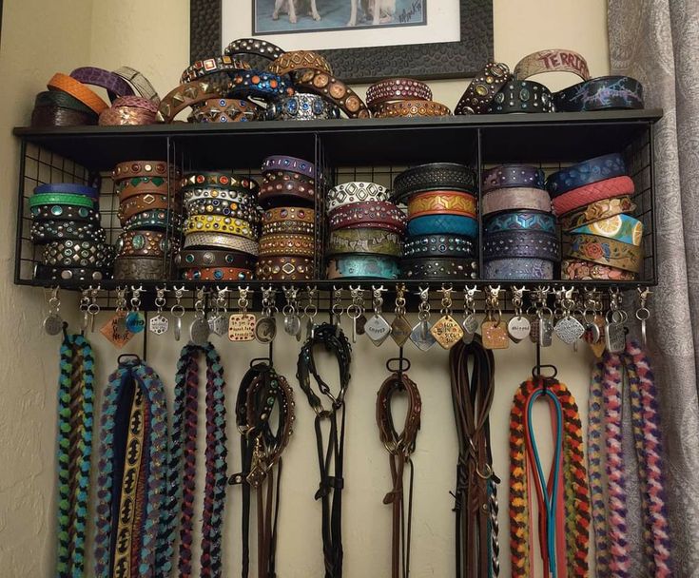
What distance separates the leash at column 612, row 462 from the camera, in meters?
It's about 0.836m away.
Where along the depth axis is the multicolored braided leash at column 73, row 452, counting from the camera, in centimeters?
Depth: 91.1cm.
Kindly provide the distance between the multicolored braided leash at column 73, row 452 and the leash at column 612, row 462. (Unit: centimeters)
Roughly 72.2cm in a straight line.
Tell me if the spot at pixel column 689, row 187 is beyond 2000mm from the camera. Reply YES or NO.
NO
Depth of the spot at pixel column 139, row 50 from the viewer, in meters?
The camera is 0.988m from the spot at pixel column 139, row 50.
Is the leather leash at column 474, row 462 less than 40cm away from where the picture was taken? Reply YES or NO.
NO
